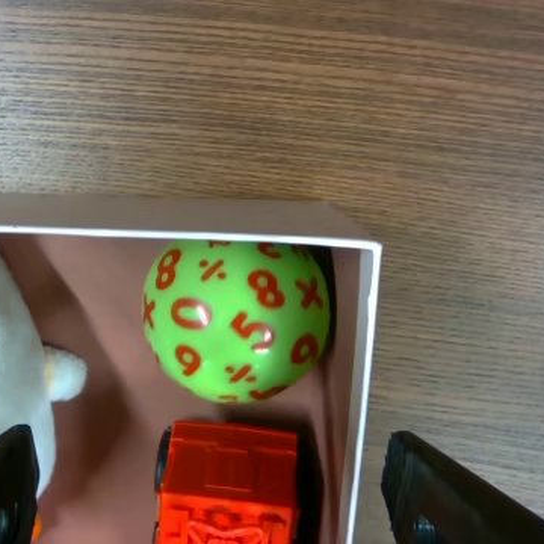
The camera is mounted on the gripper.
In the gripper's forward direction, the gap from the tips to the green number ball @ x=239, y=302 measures 2in.
